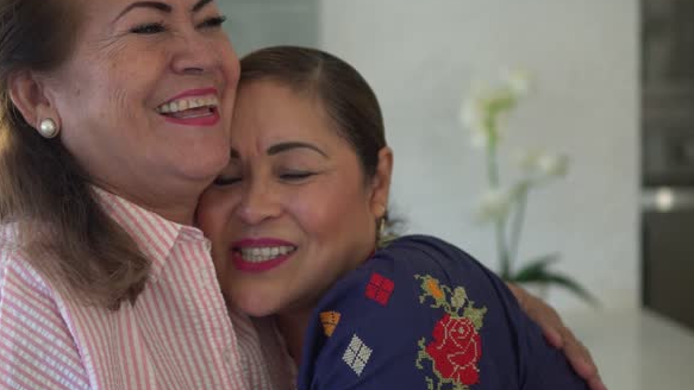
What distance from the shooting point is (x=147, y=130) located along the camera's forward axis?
43.6 inches

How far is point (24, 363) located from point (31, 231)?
0.16m

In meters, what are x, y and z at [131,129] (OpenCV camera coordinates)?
(-0.24, -0.07, 1.10)

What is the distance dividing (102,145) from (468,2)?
4.32ft

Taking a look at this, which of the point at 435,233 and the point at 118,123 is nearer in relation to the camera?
the point at 118,123

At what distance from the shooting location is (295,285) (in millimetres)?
1193

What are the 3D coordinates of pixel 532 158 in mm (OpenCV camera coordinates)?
(410, -80, 2250)

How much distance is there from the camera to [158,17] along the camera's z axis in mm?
1121

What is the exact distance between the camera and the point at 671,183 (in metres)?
3.26

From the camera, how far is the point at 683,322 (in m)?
3.39

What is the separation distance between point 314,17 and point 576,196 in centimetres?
75

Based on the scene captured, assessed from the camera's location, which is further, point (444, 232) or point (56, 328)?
point (444, 232)

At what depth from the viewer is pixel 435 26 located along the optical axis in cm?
224

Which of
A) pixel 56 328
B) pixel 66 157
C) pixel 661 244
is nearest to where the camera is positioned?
pixel 56 328

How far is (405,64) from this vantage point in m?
2.24

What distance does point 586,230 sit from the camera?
7.83 ft

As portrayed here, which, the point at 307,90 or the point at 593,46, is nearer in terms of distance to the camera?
the point at 307,90

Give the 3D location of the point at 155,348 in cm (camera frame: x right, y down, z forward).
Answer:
(-20, 16, 108)

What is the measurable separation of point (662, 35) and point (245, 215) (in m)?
2.31

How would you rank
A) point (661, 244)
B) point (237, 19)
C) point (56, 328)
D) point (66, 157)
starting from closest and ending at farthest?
1. point (56, 328)
2. point (66, 157)
3. point (237, 19)
4. point (661, 244)

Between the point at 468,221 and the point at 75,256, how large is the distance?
143 centimetres

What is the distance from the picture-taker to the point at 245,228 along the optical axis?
1192mm

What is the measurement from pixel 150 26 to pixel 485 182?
4.36 feet
